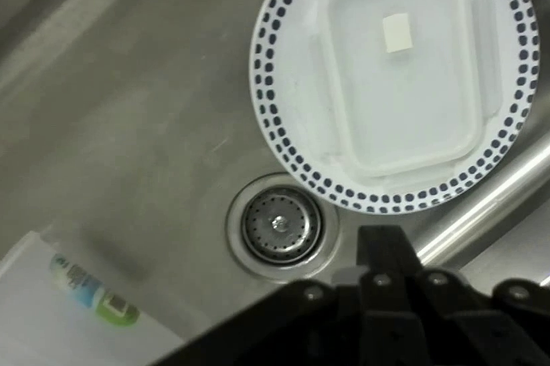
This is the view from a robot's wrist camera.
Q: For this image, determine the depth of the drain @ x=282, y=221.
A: The drain @ x=282, y=221 sits about 49.4 centimeters away.
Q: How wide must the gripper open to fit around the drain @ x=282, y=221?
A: Probably around 7.9 centimeters.
